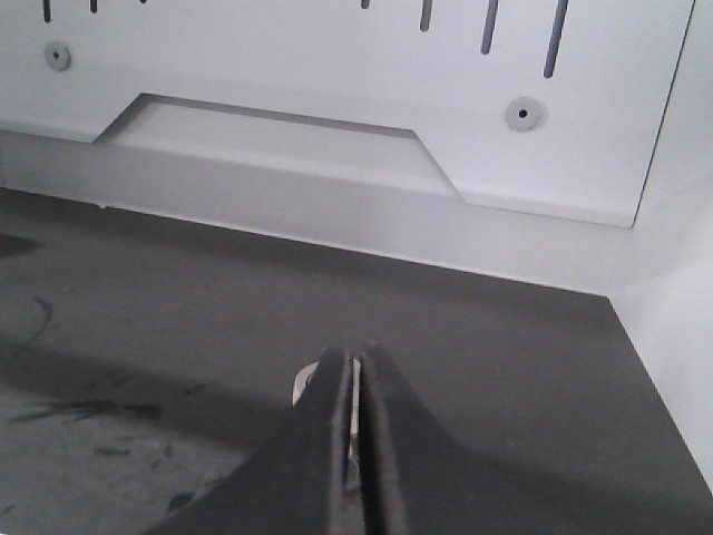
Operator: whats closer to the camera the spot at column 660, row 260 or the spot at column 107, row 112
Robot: The spot at column 660, row 260
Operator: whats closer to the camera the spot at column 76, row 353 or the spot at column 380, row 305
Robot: The spot at column 76, row 353
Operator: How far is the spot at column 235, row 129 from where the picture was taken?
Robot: 100.1 cm
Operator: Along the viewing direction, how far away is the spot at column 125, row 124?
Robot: 104.9 cm
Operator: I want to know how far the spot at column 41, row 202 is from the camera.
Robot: 110.1 cm
